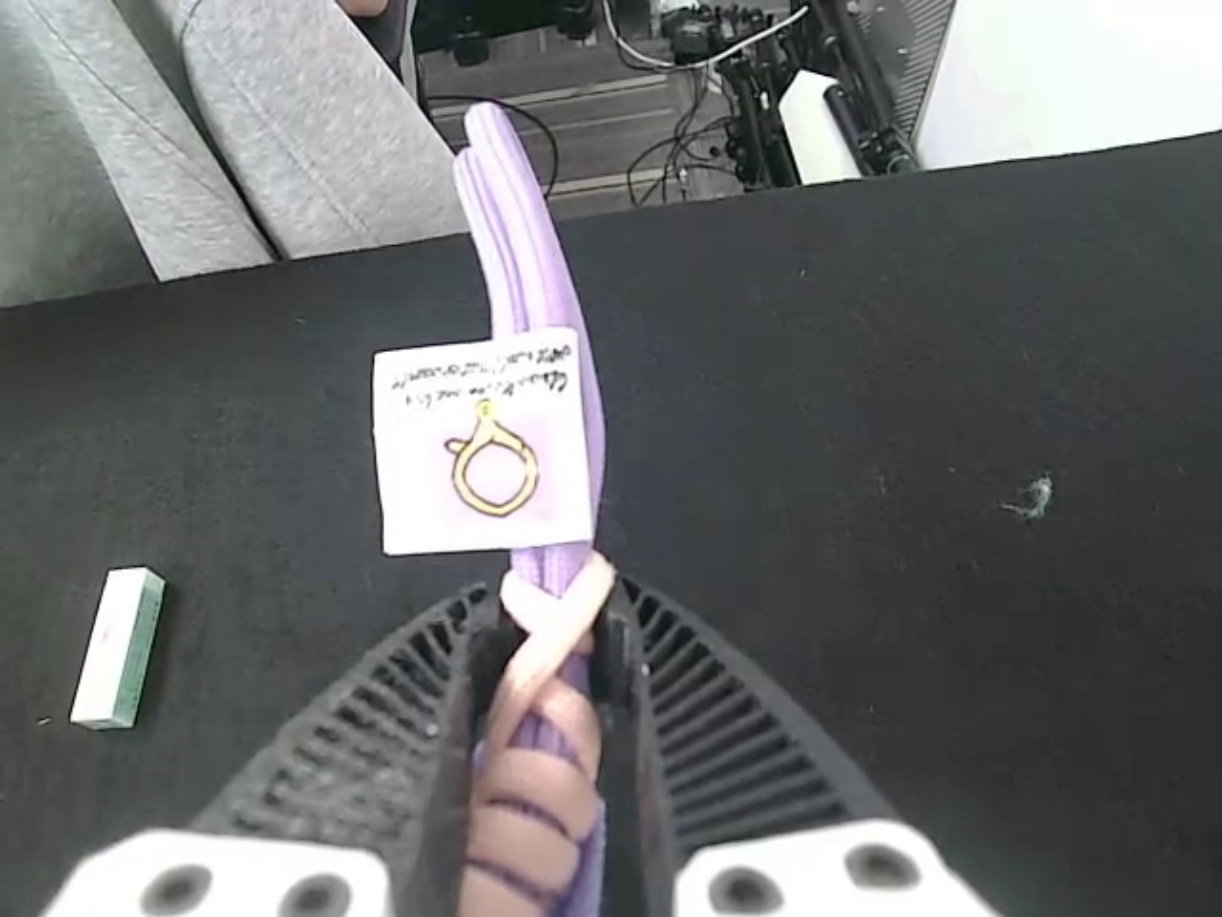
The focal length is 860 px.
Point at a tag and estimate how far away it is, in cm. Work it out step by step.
Pixel: (478, 421)
Endpoints: (377, 451), (583, 434)
Apparent size = √((583 - 377)² + (451 - 434)²) = 207 px
Real size ≈ 3.2 cm
Depth = focal length × real size / apparent size = 860 × 3.2 / 207 = 13.3 cm
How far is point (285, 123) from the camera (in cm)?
46.8
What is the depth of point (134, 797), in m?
0.332
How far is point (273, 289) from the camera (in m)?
0.429
